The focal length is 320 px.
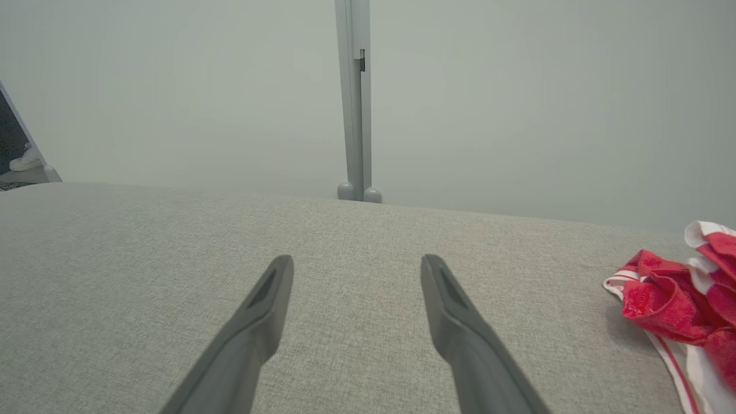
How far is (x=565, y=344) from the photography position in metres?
0.195

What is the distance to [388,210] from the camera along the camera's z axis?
1.197 ft

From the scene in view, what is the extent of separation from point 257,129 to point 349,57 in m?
0.260

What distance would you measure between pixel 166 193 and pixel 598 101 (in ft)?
2.218

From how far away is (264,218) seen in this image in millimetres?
342

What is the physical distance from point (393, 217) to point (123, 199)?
36.3cm

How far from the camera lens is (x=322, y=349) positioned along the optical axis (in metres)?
0.188

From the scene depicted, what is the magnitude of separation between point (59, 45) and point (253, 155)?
524mm

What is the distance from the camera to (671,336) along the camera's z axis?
0.593ft

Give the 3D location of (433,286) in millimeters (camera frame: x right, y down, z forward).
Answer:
(19, 23, 92)

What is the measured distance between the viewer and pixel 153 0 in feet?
2.030

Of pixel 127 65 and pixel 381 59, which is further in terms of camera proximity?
pixel 127 65

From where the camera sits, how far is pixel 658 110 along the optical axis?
20.38 inches

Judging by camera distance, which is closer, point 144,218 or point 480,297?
point 480,297

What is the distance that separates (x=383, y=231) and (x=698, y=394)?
0.780ft

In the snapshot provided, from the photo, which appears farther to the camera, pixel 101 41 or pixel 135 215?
pixel 101 41

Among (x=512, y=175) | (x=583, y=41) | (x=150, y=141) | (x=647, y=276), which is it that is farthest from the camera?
(x=150, y=141)

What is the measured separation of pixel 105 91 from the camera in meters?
0.743

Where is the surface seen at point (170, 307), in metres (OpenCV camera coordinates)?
(-0.146, 0.074, 0.219)

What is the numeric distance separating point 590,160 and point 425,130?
0.293m

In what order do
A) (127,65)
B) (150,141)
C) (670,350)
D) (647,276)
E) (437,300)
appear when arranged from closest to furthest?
1. (437,300)
2. (670,350)
3. (647,276)
4. (127,65)
5. (150,141)

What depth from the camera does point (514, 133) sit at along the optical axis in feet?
1.922

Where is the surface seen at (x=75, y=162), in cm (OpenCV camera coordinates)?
(-87.2, -13.4, 88.6)
